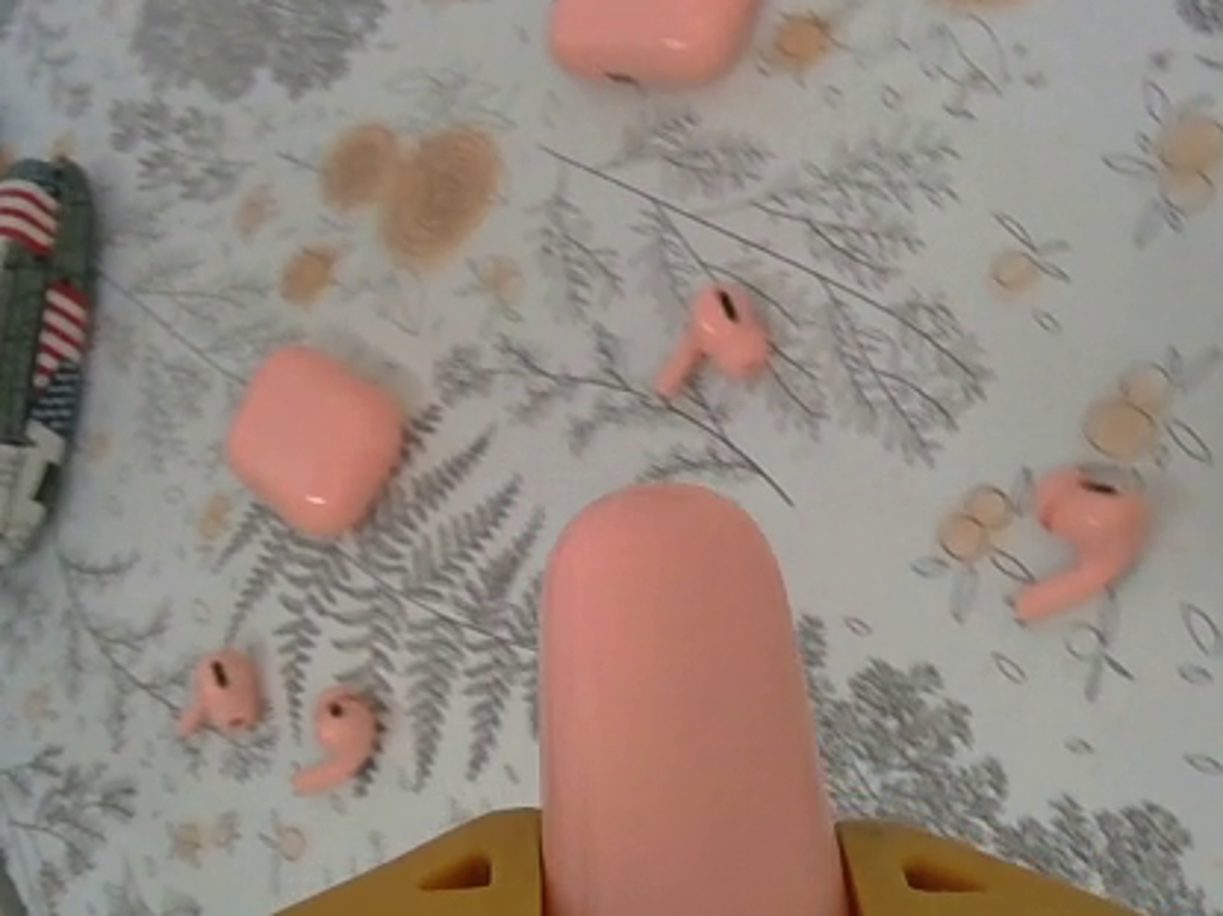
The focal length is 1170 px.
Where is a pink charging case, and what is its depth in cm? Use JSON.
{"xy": [316, 440], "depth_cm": 31.7}
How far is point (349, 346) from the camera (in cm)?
35.0
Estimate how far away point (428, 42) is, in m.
0.371
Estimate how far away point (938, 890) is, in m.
0.081
